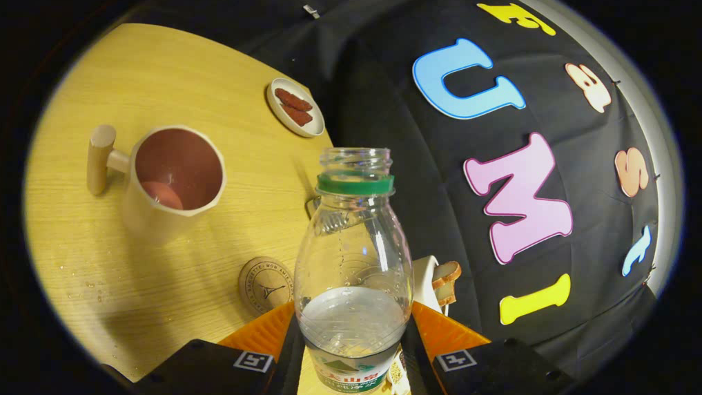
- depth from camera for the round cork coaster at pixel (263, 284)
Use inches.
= 9.9
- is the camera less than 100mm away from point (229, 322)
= No.
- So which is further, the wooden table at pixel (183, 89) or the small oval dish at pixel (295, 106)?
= small oval dish
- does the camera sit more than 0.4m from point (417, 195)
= Yes.
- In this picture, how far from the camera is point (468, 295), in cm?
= 56.9
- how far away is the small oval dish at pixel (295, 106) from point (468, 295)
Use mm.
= 815
